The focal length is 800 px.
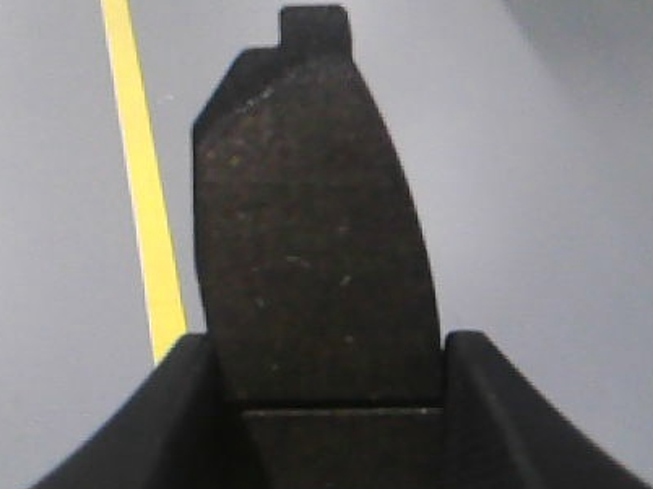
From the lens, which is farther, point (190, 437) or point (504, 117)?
point (504, 117)

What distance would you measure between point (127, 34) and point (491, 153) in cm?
83.9

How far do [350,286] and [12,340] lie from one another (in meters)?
1.219

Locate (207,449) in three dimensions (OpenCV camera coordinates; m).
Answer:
(-0.017, 0.028, 0.114)

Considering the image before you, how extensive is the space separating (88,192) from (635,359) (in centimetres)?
101.6

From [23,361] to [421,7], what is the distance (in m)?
1.333

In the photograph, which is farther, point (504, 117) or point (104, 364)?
point (504, 117)

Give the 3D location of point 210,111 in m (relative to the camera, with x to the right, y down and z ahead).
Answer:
(-0.018, -0.021, 0.125)

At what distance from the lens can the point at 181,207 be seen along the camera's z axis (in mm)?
1448

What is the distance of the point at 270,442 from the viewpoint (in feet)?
0.398

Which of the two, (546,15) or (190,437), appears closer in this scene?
(190,437)

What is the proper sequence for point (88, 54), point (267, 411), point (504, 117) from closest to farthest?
1. point (267, 411)
2. point (88, 54)
3. point (504, 117)

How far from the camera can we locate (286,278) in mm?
121

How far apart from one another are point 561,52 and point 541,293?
2.661 feet

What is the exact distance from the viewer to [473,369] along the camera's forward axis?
0.111 m

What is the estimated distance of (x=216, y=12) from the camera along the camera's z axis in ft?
6.111

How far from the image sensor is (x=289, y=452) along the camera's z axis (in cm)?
12.2

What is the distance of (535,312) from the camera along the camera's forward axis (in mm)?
1462

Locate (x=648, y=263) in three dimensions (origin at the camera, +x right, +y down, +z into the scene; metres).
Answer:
(0.638, 0.038, 1.597)

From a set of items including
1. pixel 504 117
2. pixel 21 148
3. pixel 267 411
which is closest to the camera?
pixel 267 411

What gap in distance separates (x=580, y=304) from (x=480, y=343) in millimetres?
1447

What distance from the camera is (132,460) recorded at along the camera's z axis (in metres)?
0.089

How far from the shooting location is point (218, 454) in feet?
0.396
